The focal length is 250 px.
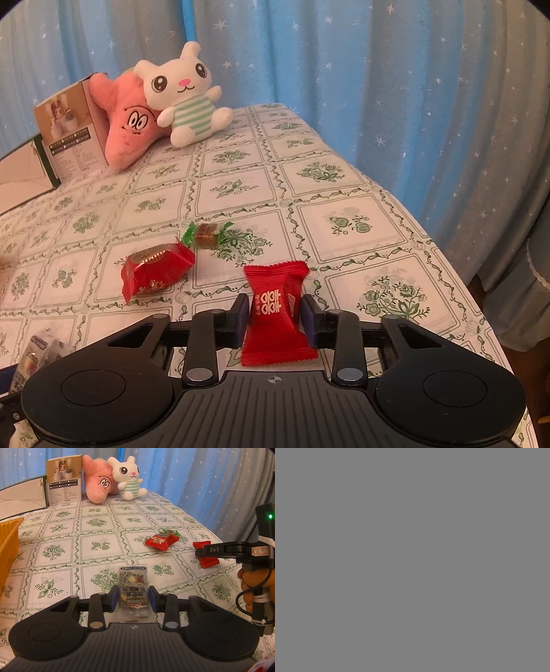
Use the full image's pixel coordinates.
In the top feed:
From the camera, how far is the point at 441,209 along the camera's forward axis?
828 millimetres

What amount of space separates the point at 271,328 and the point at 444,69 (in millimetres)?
771

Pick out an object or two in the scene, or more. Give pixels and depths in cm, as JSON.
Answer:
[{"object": "red foil candy", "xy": [156, 272], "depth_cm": 17.7}, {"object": "green-twisted candy", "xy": [206, 234], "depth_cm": 21.7}, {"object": "flat red snack packet", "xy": [275, 304], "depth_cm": 12.9}]

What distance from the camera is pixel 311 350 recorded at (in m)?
0.125

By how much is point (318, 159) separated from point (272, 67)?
376 mm

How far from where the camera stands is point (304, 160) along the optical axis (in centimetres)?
31.3

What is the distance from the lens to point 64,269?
21.5 centimetres

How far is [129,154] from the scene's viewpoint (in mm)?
354

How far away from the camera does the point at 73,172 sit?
1.280ft

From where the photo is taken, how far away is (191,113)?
36.6 cm

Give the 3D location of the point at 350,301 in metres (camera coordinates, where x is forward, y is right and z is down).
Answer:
(0.172, 0.053, 0.044)

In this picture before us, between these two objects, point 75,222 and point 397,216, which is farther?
point 75,222

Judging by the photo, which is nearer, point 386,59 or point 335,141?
point 386,59

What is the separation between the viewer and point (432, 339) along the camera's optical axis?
6.7cm

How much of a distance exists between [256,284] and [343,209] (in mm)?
139

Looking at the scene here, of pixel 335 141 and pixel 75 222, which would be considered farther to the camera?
pixel 335 141

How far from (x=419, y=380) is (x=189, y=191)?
291 millimetres

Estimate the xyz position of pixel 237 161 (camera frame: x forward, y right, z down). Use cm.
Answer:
(33.1, -4.9, -10.3)
